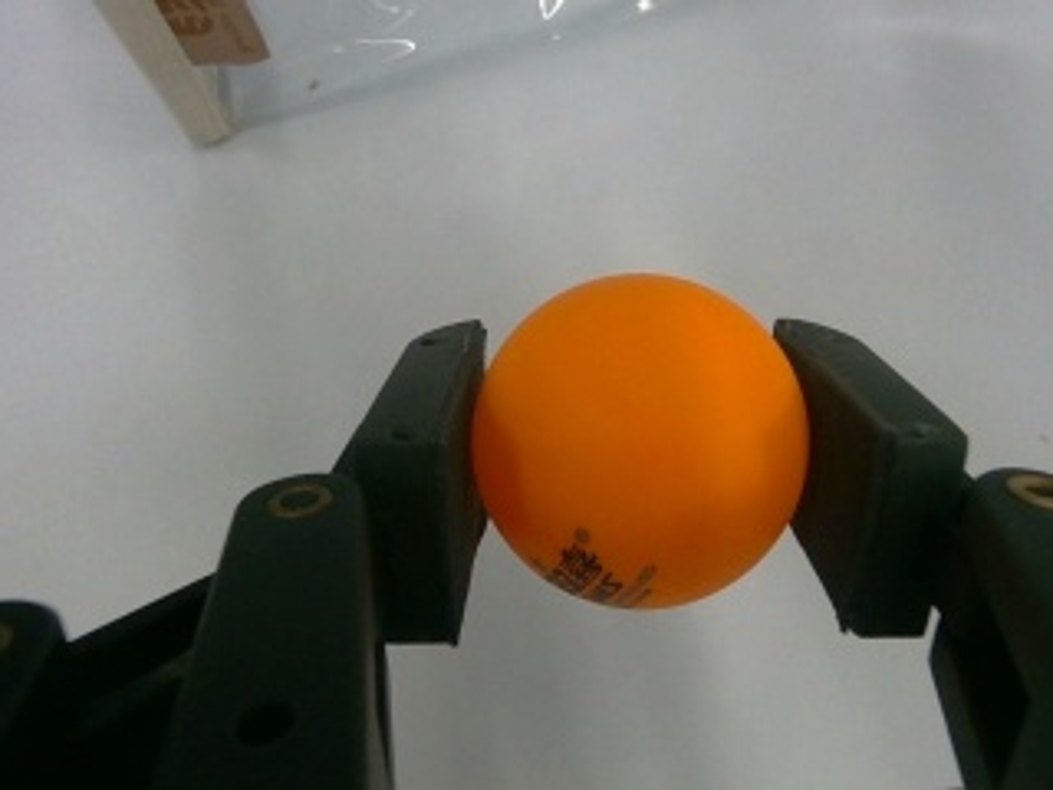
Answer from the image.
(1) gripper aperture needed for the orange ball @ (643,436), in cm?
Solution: roughly 4.1 cm
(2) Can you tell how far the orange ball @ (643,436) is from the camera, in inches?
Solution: Looks like 3.1 in.
